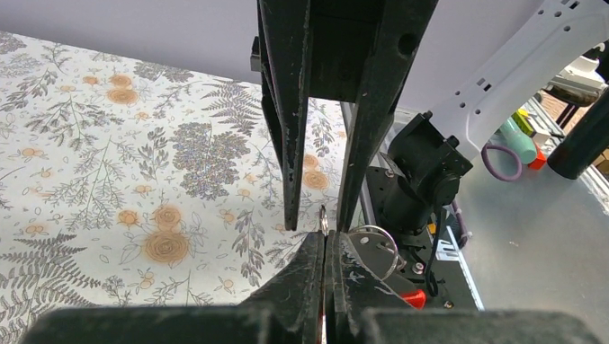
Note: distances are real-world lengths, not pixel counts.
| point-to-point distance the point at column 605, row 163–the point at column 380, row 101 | 129.6 inches. |
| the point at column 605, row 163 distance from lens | 103.5 inches. |
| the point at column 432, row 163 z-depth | 16.1 inches. |
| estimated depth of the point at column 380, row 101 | 5.9 inches. |
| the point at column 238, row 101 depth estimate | 25.5 inches. |
